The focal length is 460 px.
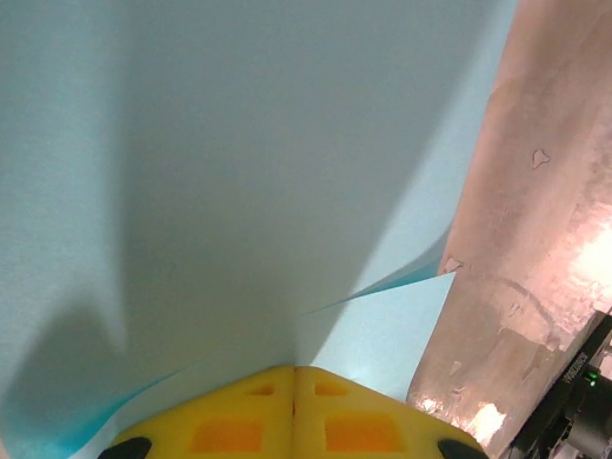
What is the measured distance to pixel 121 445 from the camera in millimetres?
62

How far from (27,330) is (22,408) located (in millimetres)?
11

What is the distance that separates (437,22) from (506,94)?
0.138ft

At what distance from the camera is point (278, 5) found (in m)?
0.061

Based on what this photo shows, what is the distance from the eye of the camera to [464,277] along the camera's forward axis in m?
0.144

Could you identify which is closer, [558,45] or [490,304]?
[558,45]

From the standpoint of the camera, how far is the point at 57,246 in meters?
0.052

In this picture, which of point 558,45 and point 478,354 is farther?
point 478,354

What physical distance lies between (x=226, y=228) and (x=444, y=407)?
0.468 feet

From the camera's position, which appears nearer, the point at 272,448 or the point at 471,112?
the point at 272,448

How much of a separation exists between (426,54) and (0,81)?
73 mm

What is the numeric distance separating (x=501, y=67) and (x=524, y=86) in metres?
0.018

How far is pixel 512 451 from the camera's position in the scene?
0.321 m

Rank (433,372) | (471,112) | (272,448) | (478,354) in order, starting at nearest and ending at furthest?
(272,448) → (471,112) → (433,372) → (478,354)

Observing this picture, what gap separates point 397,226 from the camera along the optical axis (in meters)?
0.106

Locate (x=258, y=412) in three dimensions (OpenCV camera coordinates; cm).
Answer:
(-0.7, 2.9, 7.3)

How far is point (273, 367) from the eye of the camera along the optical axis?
0.089 meters

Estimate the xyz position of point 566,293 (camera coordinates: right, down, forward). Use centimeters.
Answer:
(14.9, 3.6, 26.8)

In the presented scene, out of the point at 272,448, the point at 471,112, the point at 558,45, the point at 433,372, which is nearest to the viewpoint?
the point at 272,448

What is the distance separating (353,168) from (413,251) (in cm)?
3.7

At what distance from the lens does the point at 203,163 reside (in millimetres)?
63

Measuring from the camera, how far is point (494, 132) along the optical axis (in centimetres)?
12.3

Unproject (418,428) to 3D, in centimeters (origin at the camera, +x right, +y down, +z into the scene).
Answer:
(1.6, 2.9, 6.8)
